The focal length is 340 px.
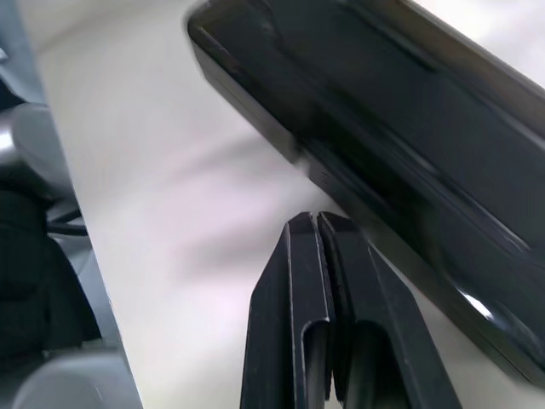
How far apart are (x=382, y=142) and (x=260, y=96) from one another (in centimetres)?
4.2

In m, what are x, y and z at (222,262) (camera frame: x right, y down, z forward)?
(-0.017, 0.022, 0.126)

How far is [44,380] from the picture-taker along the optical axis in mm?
238

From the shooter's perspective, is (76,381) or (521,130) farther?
(76,381)

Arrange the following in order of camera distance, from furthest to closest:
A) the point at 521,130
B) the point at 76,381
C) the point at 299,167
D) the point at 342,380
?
the point at 76,381 > the point at 299,167 > the point at 521,130 > the point at 342,380

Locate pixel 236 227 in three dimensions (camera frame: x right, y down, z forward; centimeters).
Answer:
(-1.2, 0.9, 12.9)

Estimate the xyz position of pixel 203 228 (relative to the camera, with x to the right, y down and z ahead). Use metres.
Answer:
(-0.025, 0.010, 0.131)

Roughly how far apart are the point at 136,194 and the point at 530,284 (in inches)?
5.37

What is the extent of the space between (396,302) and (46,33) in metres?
0.225

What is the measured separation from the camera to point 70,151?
0.513 ft

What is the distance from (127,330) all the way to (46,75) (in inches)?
5.63

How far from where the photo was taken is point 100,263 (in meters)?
0.134

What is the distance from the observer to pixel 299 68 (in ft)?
0.354

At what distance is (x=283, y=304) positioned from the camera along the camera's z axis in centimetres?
6.2

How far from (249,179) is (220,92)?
0.137 ft

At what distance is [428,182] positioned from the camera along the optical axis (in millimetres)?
91

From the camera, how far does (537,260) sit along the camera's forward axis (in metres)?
0.083

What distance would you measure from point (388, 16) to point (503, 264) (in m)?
0.083

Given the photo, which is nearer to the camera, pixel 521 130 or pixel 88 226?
pixel 521 130

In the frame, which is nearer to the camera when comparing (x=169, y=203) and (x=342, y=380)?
(x=342, y=380)

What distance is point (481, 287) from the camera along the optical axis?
83 mm

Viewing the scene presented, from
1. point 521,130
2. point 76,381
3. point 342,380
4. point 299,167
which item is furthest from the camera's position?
point 76,381

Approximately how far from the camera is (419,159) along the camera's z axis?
0.306ft
